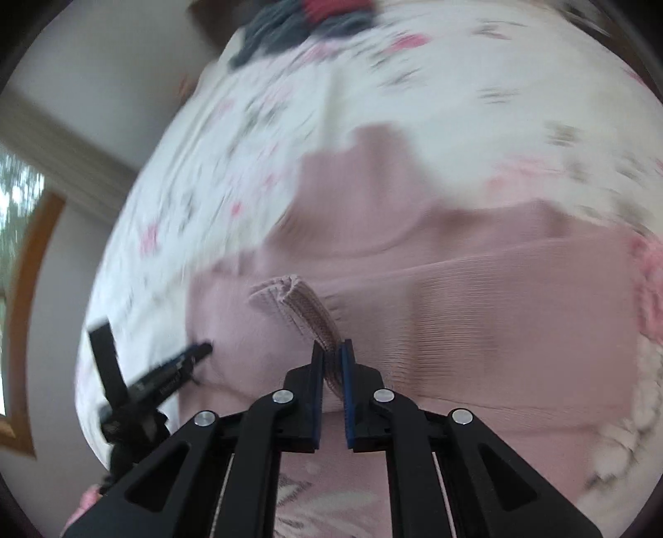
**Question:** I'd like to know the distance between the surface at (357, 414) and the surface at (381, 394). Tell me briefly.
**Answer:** Straight line: 1.0 centimetres.

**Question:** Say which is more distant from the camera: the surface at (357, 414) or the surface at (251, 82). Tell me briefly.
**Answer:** The surface at (251, 82), by depth.

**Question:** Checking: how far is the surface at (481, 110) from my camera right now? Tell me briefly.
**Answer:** Around 20.7 centimetres.

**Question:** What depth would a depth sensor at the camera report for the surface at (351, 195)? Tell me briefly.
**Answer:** 24.3 centimetres or so.

